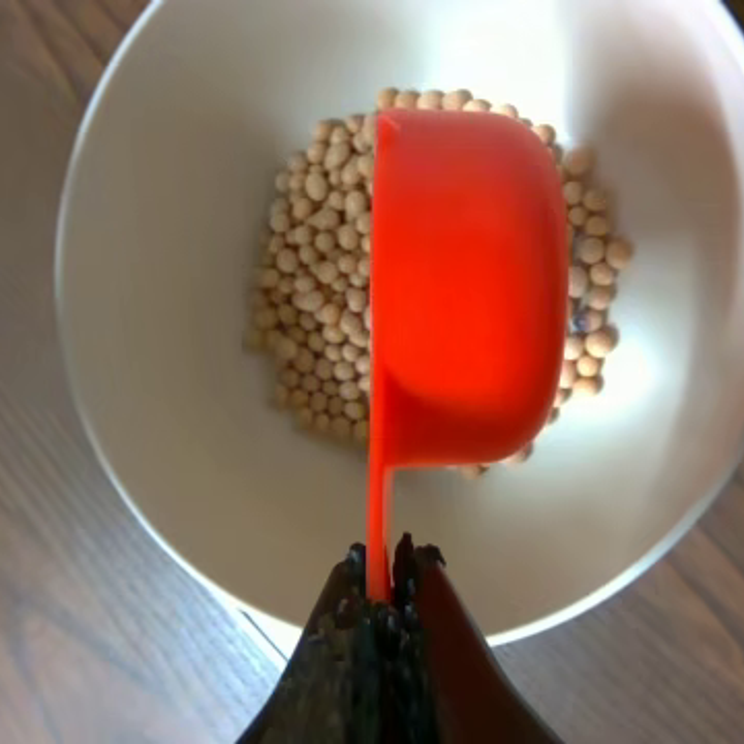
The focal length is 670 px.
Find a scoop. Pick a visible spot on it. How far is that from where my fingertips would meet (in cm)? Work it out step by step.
Where the fingertips would meet: pixel (366, 614), depth ≈ 9.5 cm
Scoop: pixel (468, 226), depth ≈ 8.9 cm
Ahead = object depth - fingertip depth = 8.9 - 9.5 = -0.6 cm
Right of the fingertips ≈ 1.4 cm
Down from the fingertips ≈ -5.4 cm
Total distance = sqrt(ahead^2 + right^2 + down^2) = sqrt((-0.6)^2 + 1.4^2 + (-5.4)^2) = 5.6 cm
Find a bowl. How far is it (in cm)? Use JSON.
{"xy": [637, 73], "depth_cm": 14.2}
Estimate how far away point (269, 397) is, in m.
0.218
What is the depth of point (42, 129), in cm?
30.7
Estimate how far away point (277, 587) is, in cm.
16.3
